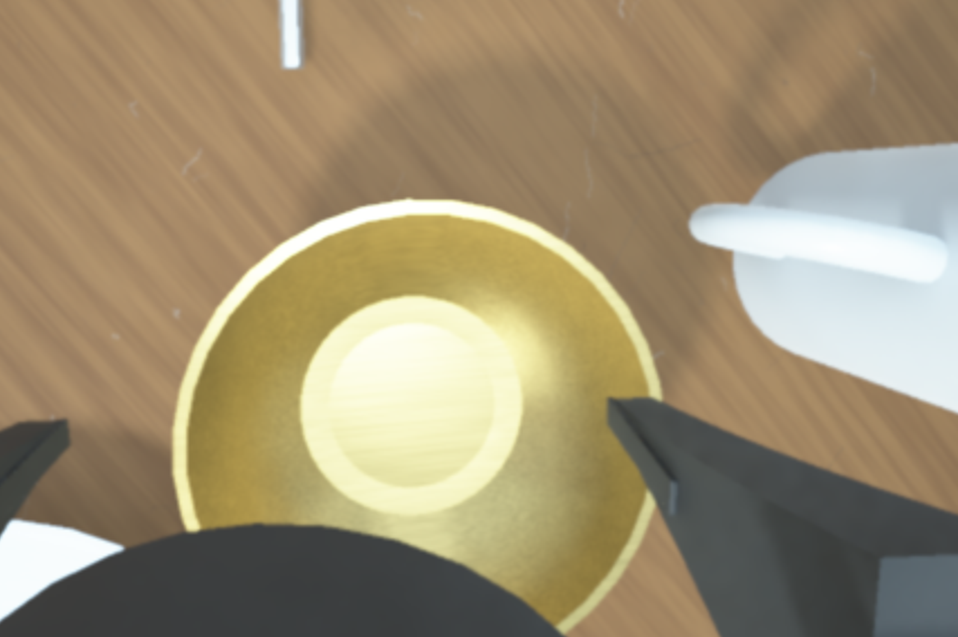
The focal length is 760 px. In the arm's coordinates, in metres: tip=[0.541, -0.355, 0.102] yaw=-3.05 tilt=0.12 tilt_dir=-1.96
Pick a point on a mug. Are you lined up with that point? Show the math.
Mug: pixel (952, 277)
Spot straight below the gripper: (341, 331)
Gap right in the image: about 0.126 m
Gap up in the image: about 0.021 m
Image right, in the arm's axes = (cos(yaw), sin(yaw)) = (cos(-3.05), sin(-3.05)) = (-0.996, -0.091)
Image up, in the arm's axes = (-sin(yaw), cos(yaw)) = (0.091, -0.996)
Move = gap right * image right + gap up * image up = 0.126 * (-0.996, -0.091) + 0.021 * (0.091, -0.996) = (-0.124, -0.032) m
Target = tip + move = (0.541, -0.355) + (-0.124, -0.032) = (0.417, -0.387) m
Distance to move = sqrt((-0.124)^2 + (-0.032)^2) = 0.128 m
Lined up (within 0.02 m)? 0.128 >= 0.02, so no
